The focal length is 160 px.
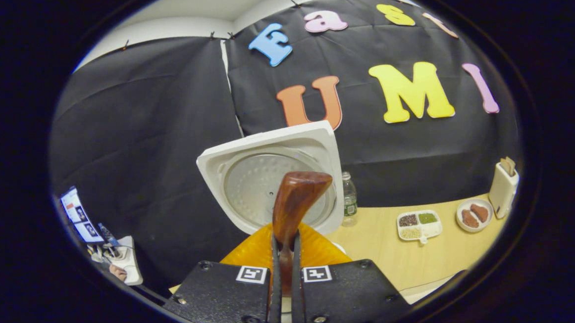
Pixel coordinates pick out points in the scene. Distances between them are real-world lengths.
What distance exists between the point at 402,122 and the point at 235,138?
2.714ft

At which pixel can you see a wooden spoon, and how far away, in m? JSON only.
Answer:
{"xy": [294, 202], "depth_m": 0.094}

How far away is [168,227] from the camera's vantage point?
2.021 ft

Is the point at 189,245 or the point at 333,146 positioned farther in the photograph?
the point at 189,245

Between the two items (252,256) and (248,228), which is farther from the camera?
(248,228)

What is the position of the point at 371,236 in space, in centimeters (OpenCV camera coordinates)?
(27.7, 28.0, 41.5)

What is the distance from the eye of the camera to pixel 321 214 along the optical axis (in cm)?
24.4

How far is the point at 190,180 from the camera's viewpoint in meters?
0.80

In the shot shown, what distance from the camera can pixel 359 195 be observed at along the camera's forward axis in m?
0.67

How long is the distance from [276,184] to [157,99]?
100.1cm

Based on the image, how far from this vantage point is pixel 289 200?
93mm

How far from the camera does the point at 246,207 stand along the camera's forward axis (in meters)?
0.26

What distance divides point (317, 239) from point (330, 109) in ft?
2.13

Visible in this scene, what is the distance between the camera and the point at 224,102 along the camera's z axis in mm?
786

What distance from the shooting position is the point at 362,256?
34.1cm

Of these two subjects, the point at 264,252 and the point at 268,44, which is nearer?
the point at 264,252

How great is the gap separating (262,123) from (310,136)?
2.057 ft

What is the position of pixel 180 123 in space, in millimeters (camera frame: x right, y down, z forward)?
(-674, -269, 814)
